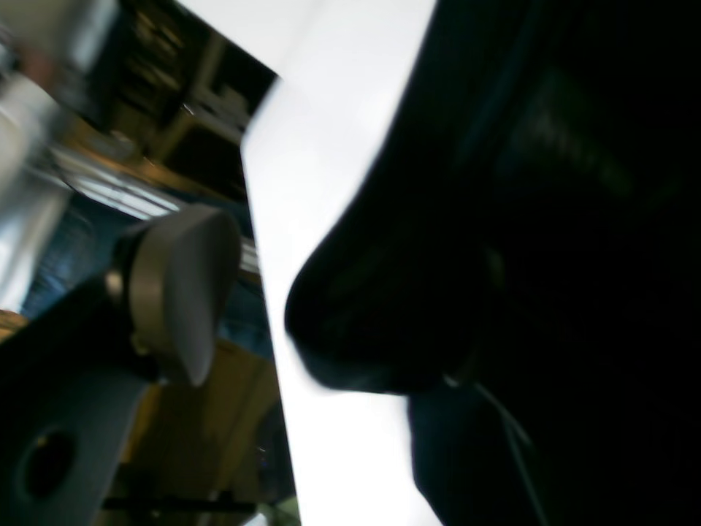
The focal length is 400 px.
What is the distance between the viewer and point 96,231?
76.1cm

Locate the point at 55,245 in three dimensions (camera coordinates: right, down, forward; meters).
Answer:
(-0.561, -0.034, 0.715)

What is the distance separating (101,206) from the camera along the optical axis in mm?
772

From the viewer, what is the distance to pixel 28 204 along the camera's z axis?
27.05 inches

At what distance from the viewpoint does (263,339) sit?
1044mm

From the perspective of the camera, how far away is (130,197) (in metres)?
0.79

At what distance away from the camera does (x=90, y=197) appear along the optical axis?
2.488ft

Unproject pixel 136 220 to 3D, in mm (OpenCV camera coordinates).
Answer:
(-455, -89, 814)

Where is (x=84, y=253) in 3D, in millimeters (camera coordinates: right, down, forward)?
(-524, -19, 747)

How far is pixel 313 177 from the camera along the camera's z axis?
472 millimetres

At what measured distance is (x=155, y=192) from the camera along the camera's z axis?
0.82 metres

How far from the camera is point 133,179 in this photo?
0.79m
